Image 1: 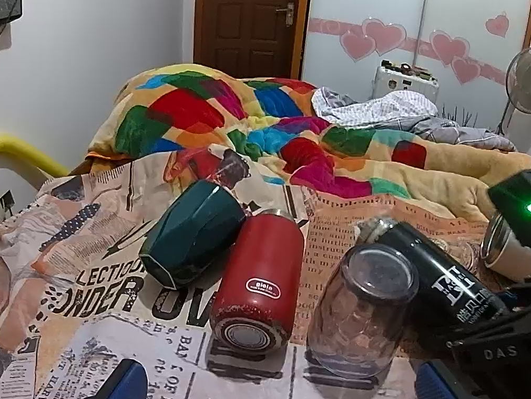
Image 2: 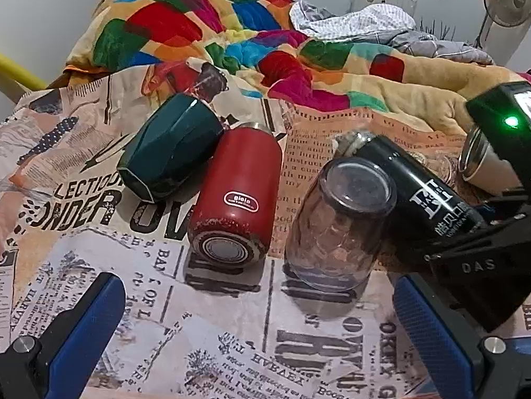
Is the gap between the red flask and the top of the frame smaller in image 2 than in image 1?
yes
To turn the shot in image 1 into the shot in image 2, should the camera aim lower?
yes
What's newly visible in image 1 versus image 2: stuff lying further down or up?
up
